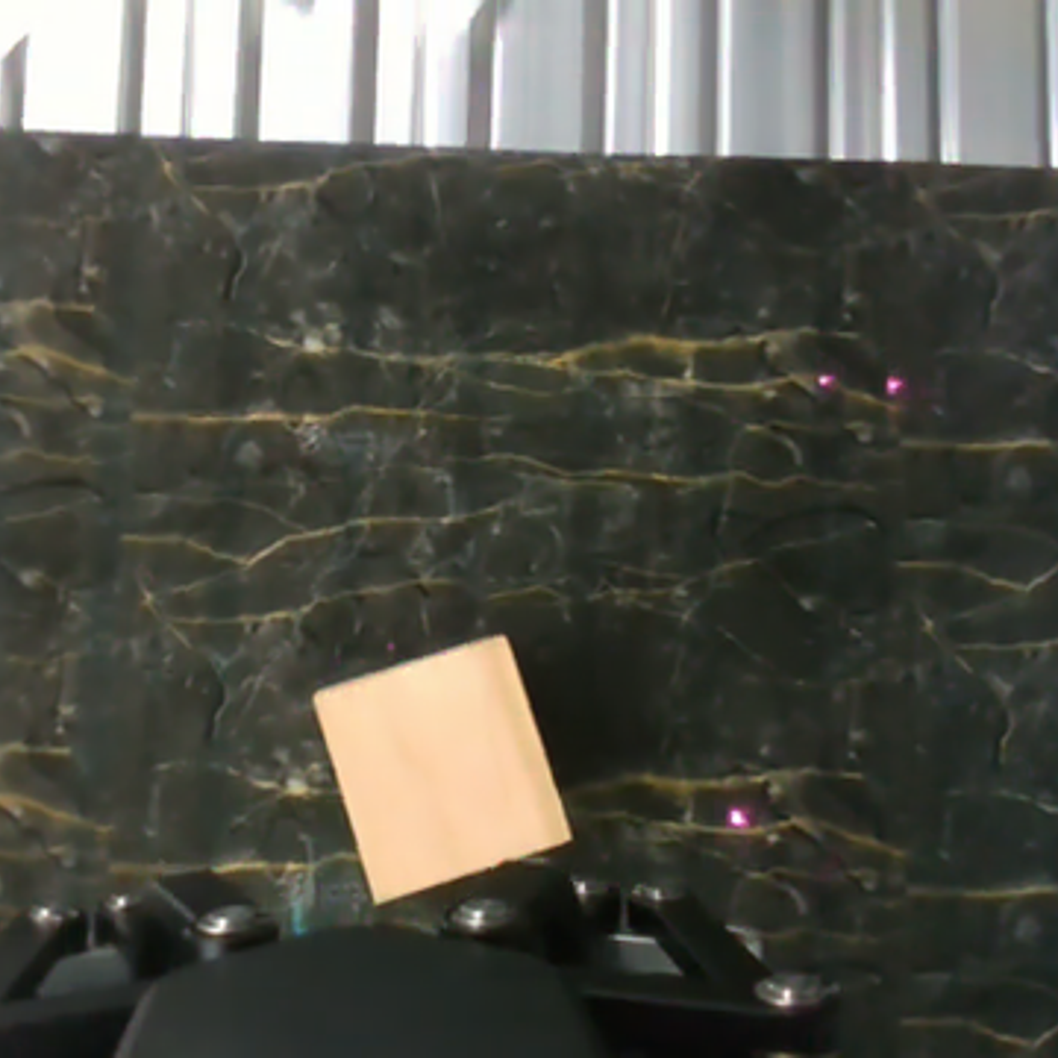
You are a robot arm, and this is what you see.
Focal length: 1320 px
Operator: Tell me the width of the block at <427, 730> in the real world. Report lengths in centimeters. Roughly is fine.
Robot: Close to 6 cm.
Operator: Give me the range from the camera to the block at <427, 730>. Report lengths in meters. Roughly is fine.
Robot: The block at <427, 730> sits about 0.38 m away.
